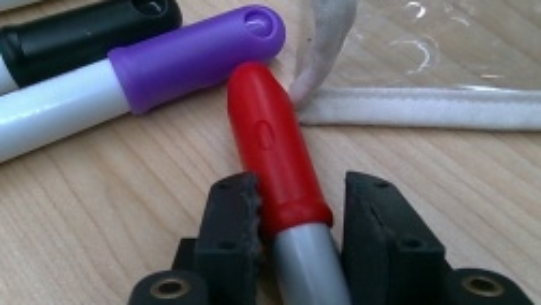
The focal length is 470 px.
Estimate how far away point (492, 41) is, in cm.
14.2
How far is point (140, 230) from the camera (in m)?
0.11
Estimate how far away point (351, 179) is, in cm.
8.9
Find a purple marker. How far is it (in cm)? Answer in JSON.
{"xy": [196, 54], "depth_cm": 12.4}
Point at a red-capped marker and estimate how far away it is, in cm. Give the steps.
Position in the image: (280, 162)
Opposite edges: (275, 262), (332, 245)
Apparent size = sqrt((332 - 275)^2 + (262 - 245)^2) = 59 px
Physical size: about 1.1 cm
Distance = focal length * physical size / apparent size = 470 * 1.1 / 59 = 8.8 cm
